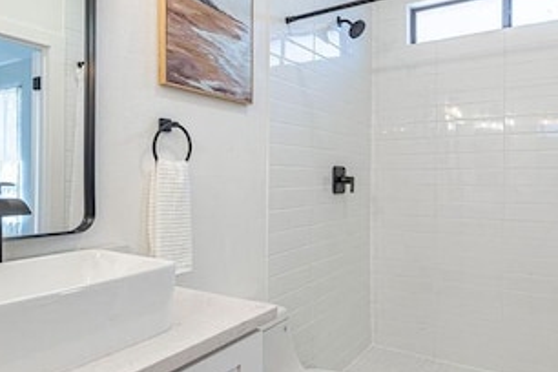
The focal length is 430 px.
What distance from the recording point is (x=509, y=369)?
2.36 m

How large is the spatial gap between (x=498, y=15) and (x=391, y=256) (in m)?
1.59

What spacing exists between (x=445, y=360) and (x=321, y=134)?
5.13 ft

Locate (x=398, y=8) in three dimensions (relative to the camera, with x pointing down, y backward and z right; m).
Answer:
(-1.13, -2.63, 0.77)

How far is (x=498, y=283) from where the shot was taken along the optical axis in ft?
7.80

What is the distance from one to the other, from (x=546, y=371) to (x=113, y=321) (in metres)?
2.38

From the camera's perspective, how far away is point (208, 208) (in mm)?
1601

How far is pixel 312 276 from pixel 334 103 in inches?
36.9

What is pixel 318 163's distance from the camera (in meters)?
2.22

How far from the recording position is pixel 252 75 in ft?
5.76

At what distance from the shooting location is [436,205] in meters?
2.55

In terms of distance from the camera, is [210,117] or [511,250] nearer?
[210,117]

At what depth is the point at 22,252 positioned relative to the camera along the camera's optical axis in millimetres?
1103

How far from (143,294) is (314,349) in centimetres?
156

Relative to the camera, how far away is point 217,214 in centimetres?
164

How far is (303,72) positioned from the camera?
2078 millimetres

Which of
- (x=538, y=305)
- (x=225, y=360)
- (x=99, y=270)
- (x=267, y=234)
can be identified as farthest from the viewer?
(x=538, y=305)

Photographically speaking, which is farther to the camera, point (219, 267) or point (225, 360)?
point (219, 267)

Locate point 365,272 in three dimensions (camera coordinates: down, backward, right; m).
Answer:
(0.55, -2.75, 0.57)

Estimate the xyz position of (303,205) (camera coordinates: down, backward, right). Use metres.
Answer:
(0.09, -2.11, 0.13)

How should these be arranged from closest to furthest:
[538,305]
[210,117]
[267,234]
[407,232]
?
1. [210,117]
2. [267,234]
3. [538,305]
4. [407,232]

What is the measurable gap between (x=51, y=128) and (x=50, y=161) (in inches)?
3.3

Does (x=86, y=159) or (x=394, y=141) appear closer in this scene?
(x=86, y=159)
